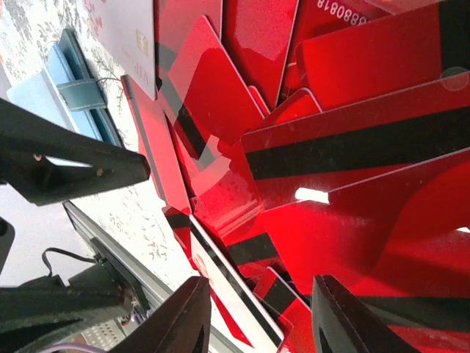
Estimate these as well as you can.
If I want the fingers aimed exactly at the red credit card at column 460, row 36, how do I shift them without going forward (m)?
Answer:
Right: 0.038 m and up: 0.071 m.
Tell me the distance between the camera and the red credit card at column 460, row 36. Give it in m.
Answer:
0.062 m.
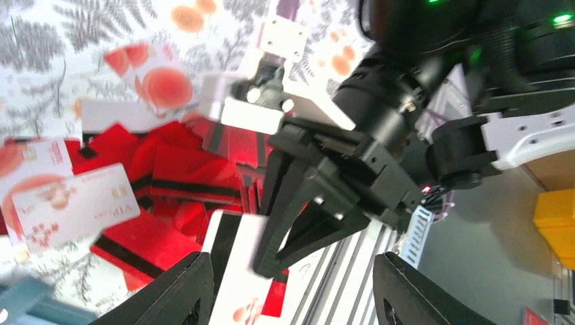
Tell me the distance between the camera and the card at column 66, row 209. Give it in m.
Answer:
0.259 m.
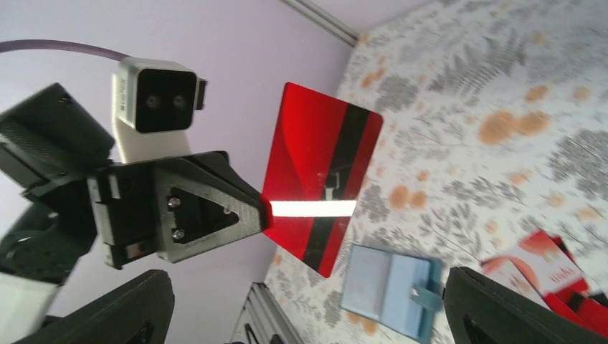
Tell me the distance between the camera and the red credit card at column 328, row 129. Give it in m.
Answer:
0.133 m.
